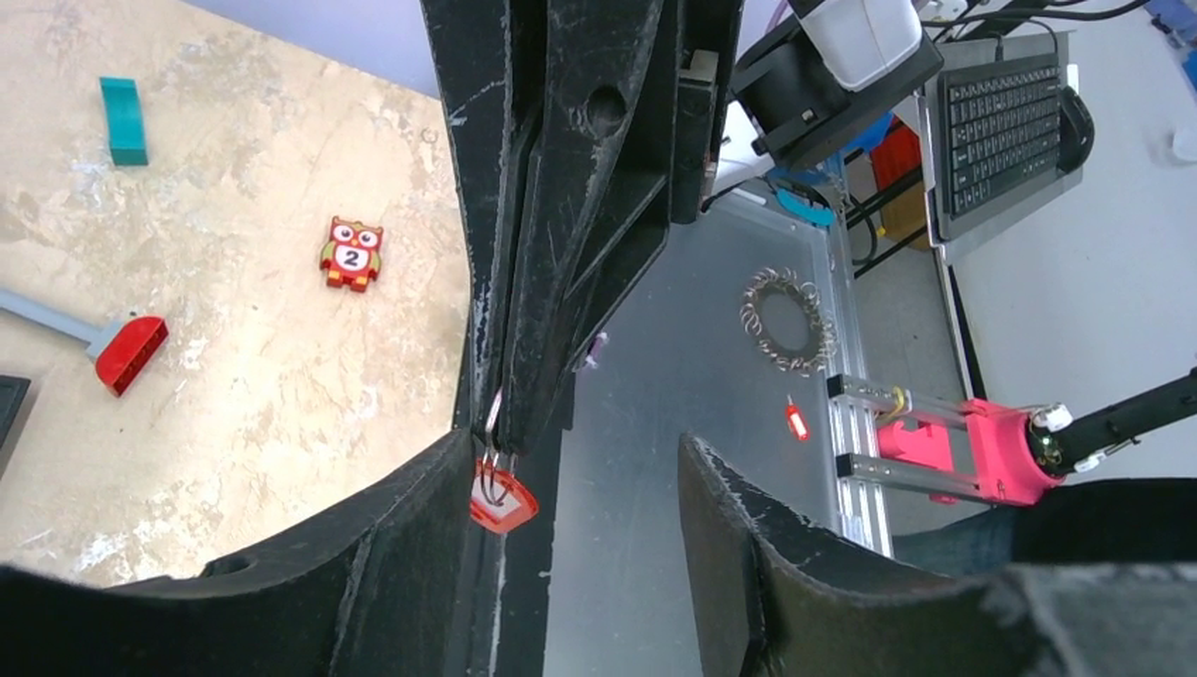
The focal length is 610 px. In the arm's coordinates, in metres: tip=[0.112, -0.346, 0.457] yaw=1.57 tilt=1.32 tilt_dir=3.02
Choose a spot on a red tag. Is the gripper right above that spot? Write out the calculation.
Red tag: pixel (517, 508)
Going straight down, the gripper lands at: (364, 580)
Error right in the picture ~ -0.010 m (as if seen from straight overhead; perspective puts the point's pixel right of the landing spot)
Error up in the picture ~ -0.014 m (as if seen from straight overhead; perspective puts the point's pixel above the landing spot)
Picture right, in the arm's axes = (cos(yaw), sin(yaw)) = (cos(1.57), sin(1.57)) = (0.001, 1.000)
Picture up, in the arm's axes = (-sin(yaw), cos(yaw)) = (-1.000, 0.001)
Move = error right * picture right + error up * picture up = -0.010 * (0.001, 1.000) + (-0.014) * (-1.000, 0.001) = (0.014, -0.010) m
New position = tip + move = (0.112, -0.346) + (0.014, -0.010) = (0.126, -0.356) m
Distance to move = sqrt(0.014**2 + (-0.010)**2) = 0.017 m
Lined up (within 0.02 m)? 0.017 < 0.02, so yes
